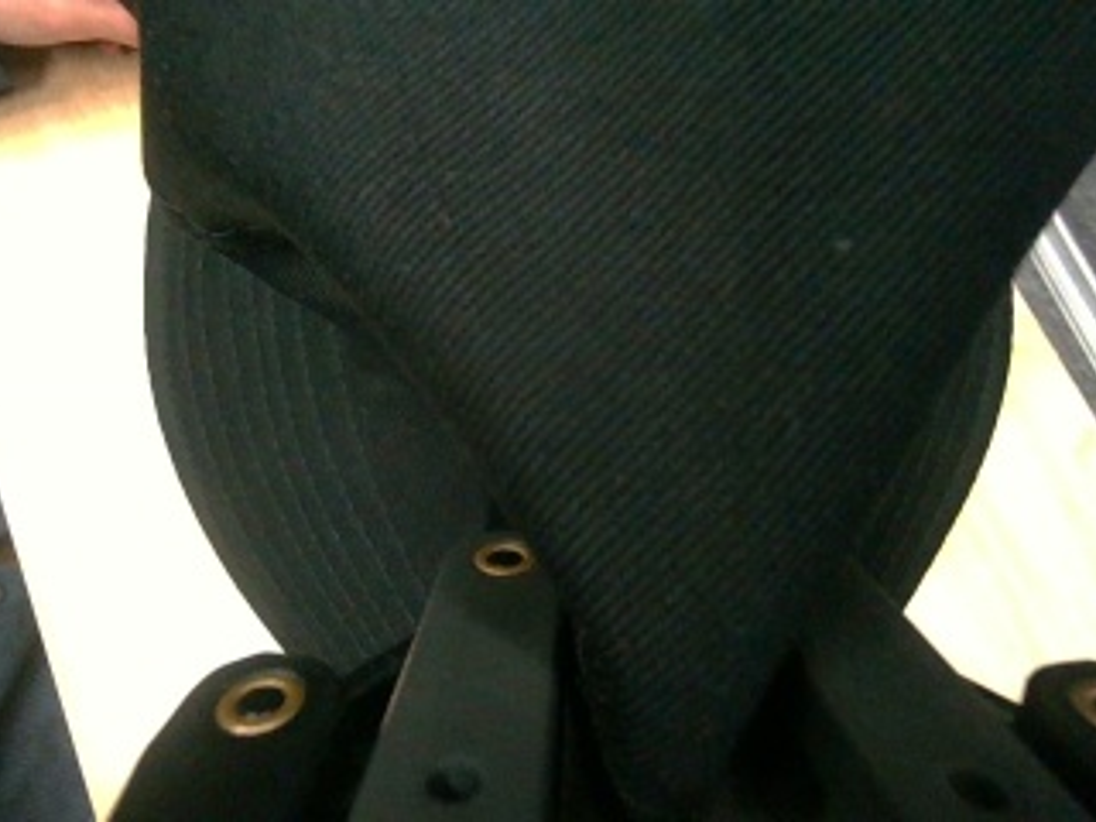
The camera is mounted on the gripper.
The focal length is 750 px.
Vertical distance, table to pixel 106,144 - 0.0 centimetres
